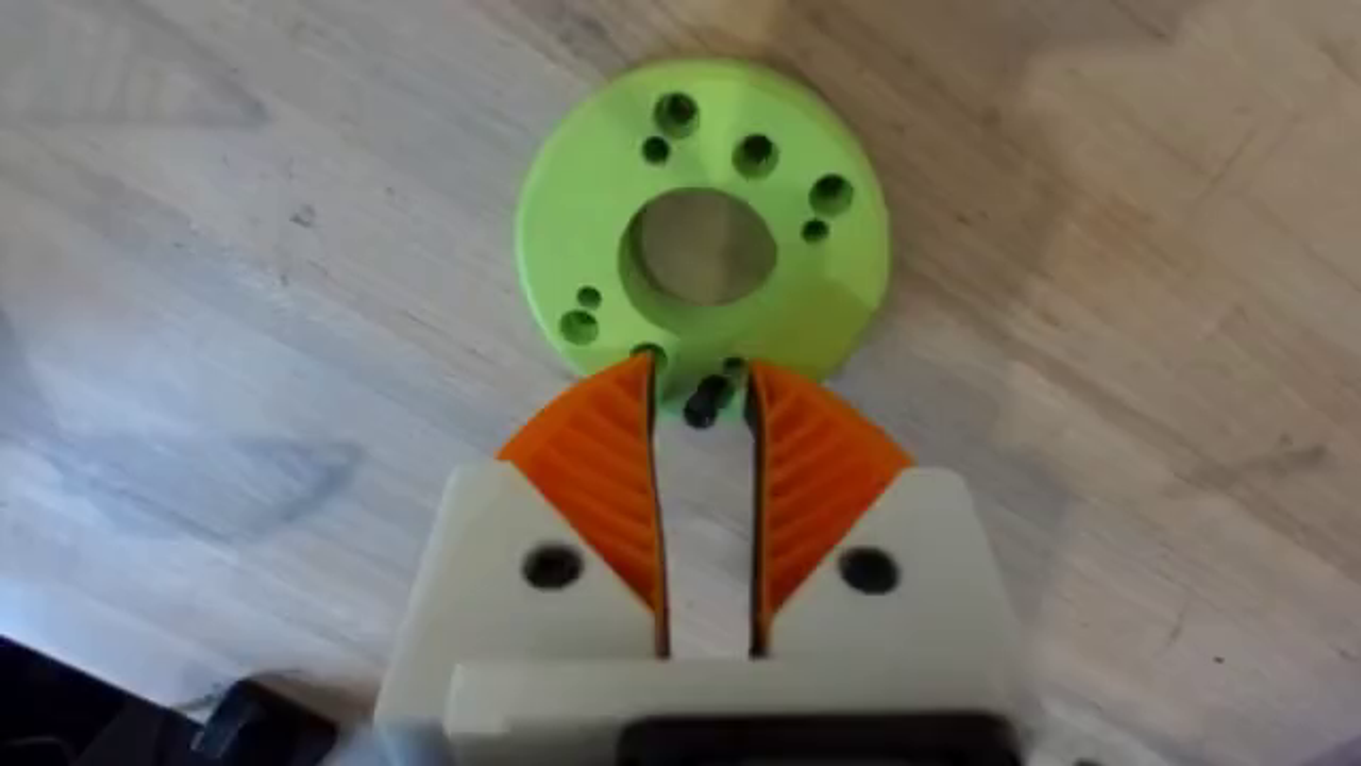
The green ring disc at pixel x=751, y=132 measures 86 millimeters across.
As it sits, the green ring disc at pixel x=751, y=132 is 21 millimeters tall.
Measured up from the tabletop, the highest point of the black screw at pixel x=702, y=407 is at 32 millimeters.
